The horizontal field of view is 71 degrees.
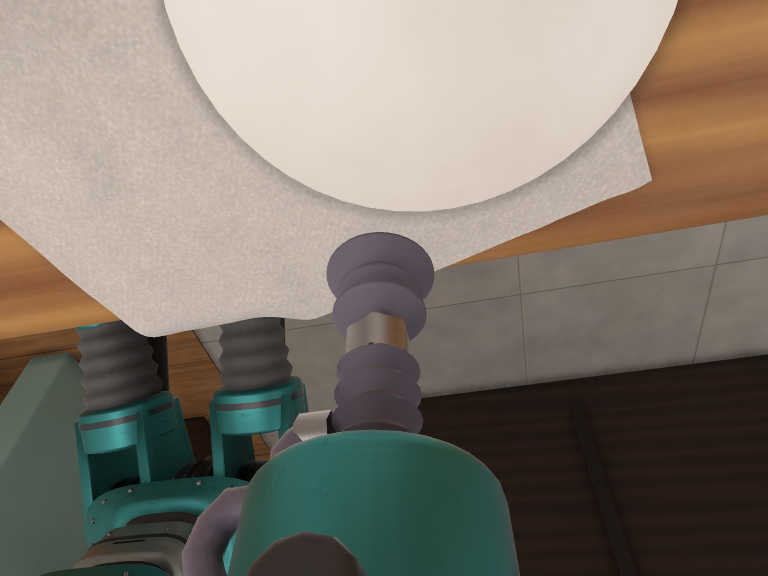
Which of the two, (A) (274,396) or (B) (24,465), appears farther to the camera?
(B) (24,465)

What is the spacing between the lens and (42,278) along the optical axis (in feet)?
0.935

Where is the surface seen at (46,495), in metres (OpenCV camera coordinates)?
(-0.832, 0.512, 1.329)

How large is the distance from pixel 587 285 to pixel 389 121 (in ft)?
3.951

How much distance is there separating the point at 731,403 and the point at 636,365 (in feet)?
0.774

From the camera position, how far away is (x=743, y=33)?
0.663 ft

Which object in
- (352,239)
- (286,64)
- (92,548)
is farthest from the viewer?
(92,548)

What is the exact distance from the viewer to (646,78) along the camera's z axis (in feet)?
0.700

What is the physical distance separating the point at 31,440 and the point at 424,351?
1.001 m

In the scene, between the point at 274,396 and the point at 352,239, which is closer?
the point at 352,239

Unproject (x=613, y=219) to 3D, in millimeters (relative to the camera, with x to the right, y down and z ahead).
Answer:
(110, -33, 257)

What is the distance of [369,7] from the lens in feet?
0.609

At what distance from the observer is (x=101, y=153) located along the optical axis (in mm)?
235

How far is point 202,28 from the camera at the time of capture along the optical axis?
0.192 meters

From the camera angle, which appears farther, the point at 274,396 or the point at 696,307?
the point at 696,307

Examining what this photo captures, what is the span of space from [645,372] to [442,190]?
1.472 m

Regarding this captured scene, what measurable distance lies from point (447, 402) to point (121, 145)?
1421 millimetres

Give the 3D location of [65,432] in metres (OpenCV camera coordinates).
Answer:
(-0.839, 0.381, 1.420)

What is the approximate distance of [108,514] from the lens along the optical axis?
0.618 meters

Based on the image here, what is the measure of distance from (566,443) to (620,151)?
51.21 inches

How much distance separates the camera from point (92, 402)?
0.666 meters

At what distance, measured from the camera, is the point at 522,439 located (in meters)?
1.426

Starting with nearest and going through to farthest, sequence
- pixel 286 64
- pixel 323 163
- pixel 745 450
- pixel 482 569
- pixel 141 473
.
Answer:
pixel 482 569, pixel 286 64, pixel 323 163, pixel 141 473, pixel 745 450
